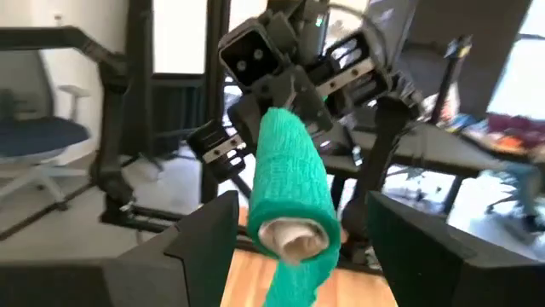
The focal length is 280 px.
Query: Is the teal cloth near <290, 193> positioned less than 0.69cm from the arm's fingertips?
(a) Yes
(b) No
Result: (b) No
